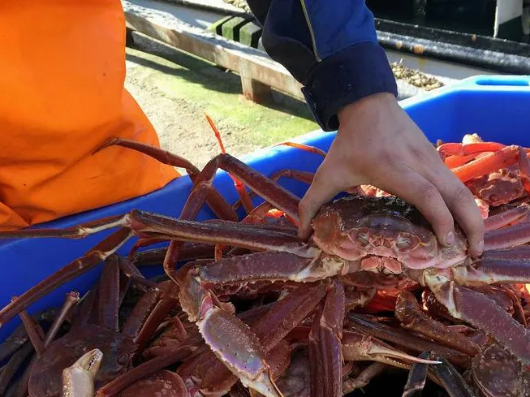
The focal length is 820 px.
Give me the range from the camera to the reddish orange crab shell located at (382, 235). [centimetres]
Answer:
71.0 cm
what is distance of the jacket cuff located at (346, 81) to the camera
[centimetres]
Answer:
72.6 cm
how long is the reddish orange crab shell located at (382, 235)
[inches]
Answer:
5.4 in
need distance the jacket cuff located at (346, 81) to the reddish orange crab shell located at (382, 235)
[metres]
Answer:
0.141 m
